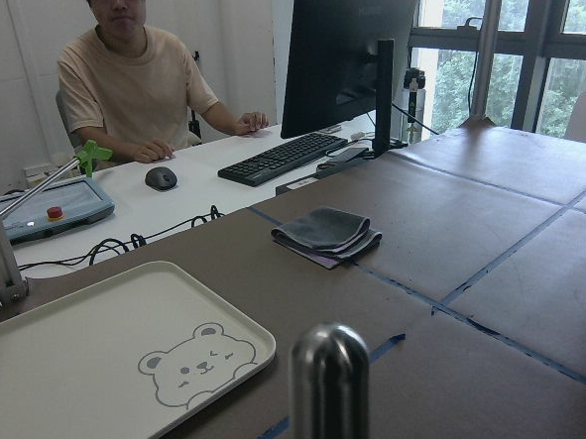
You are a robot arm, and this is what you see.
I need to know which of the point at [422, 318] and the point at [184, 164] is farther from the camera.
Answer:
the point at [184, 164]
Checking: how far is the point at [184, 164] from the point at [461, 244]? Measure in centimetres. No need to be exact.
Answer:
92 cm
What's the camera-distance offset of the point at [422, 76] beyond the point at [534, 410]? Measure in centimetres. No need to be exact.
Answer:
90 cm
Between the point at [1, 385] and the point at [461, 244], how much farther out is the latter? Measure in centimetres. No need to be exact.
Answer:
23 cm
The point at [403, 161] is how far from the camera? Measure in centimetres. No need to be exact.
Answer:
103 cm
